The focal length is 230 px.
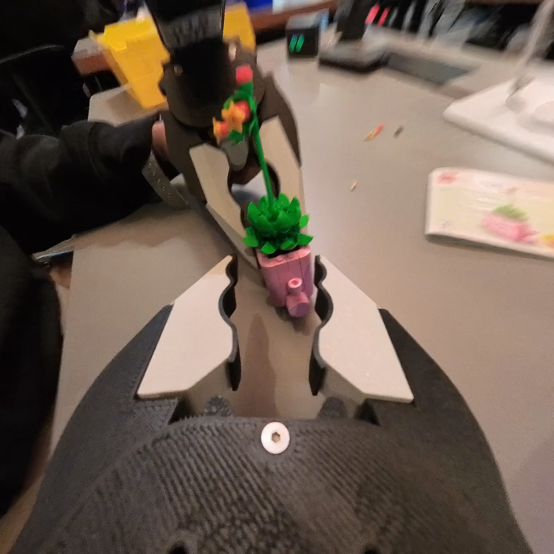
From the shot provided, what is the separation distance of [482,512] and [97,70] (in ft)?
3.028

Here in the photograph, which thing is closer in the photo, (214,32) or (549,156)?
(214,32)

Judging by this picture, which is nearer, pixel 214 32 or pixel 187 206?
pixel 214 32

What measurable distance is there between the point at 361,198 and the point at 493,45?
216.9 cm

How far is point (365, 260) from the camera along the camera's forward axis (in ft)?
0.695

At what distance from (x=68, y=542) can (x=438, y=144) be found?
0.419m

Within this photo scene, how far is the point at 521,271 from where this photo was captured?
7.39 inches

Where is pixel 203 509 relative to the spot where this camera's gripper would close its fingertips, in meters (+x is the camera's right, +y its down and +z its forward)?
(-0.013, 0.055, -0.112)

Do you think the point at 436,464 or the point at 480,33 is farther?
the point at 480,33

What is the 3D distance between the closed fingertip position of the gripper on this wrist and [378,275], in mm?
101

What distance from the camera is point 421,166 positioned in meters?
0.280

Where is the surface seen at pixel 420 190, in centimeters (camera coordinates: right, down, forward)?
(15.8, -9.6, 25.6)

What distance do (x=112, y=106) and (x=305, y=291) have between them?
669mm

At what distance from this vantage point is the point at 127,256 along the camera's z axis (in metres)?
0.250

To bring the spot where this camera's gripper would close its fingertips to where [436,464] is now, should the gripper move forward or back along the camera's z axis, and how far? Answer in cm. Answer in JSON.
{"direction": "back", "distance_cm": 10.3}

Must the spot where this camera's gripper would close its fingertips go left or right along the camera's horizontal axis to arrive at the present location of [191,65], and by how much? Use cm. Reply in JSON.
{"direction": "left", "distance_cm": 6.1}

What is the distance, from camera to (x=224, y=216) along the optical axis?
0.178 meters

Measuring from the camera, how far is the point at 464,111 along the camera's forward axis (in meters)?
0.334

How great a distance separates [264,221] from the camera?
0.464ft

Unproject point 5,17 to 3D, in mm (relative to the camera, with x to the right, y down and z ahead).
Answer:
(-782, -748, 671)

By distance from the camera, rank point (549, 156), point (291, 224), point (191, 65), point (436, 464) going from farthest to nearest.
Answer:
point (549, 156)
point (191, 65)
point (291, 224)
point (436, 464)

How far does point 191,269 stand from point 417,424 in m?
0.215

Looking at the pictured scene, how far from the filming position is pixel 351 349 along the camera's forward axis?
7.4 cm

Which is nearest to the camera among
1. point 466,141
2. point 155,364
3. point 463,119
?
point 155,364

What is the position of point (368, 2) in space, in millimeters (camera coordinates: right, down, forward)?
(213, -640, 543)

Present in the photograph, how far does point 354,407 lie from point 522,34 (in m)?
3.935

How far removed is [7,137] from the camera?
0.263 m
